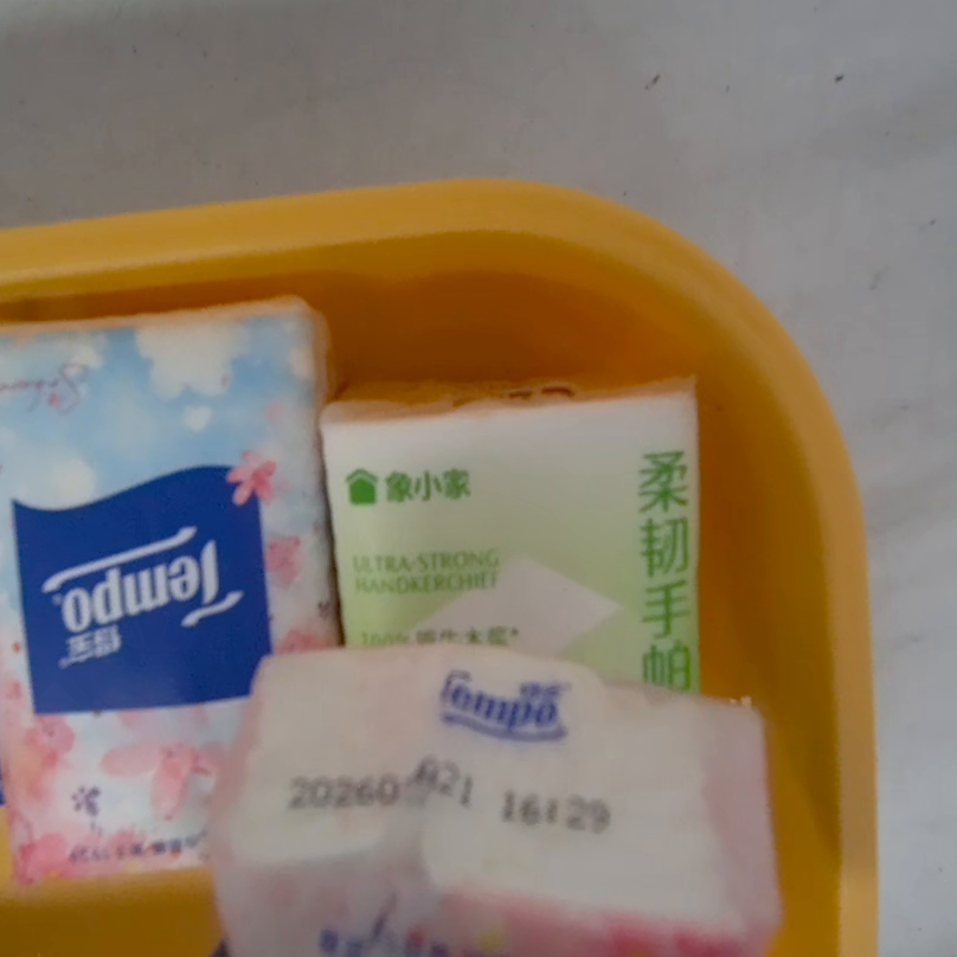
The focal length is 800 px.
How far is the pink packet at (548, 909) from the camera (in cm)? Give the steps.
True span ≈ 4.6 cm
Opposite edges: (218, 909), (779, 909)
Apparent span = 779 - 218 = 561 px
Distance = focal length * true span / apparent span = 800 * 4.6 / 561 = 6.6 cm
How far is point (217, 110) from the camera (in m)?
0.153
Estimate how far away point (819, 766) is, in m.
0.110
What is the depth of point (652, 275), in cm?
9.6
